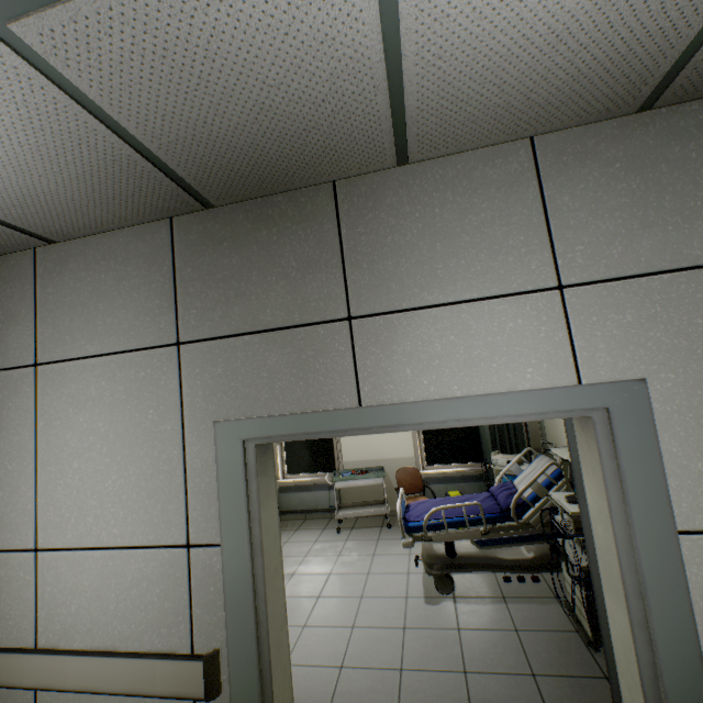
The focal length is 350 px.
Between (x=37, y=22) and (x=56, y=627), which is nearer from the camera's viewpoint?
(x=37, y=22)

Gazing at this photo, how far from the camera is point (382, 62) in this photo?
112 centimetres

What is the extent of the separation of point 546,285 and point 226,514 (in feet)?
5.83

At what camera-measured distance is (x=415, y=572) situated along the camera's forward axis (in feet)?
14.1

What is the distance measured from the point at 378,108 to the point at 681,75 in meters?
1.13

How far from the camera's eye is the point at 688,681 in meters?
1.26

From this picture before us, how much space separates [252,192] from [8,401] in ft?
6.06

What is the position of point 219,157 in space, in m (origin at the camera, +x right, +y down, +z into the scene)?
(-0.56, -0.81, 1.47)

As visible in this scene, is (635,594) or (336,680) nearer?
(635,594)

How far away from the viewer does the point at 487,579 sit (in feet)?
13.1

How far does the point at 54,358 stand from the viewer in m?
1.98

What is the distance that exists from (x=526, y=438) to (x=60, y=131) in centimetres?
642

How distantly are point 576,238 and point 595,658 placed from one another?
10.8ft

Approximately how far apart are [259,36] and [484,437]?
5880 millimetres

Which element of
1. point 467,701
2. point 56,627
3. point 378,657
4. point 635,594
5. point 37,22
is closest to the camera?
point 37,22

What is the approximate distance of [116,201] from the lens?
1699mm

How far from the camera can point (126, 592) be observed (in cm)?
176

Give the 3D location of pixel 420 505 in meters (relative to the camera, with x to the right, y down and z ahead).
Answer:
(0.83, 1.87, 4.27)

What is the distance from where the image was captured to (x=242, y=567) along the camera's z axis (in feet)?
5.31

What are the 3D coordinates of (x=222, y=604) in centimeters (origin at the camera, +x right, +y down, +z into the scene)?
(-61, 119, 166)

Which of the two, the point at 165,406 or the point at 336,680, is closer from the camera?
the point at 165,406

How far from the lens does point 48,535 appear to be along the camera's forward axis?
74.0 inches

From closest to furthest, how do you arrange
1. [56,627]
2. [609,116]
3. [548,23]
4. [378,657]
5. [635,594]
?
[548,23], [635,594], [609,116], [56,627], [378,657]
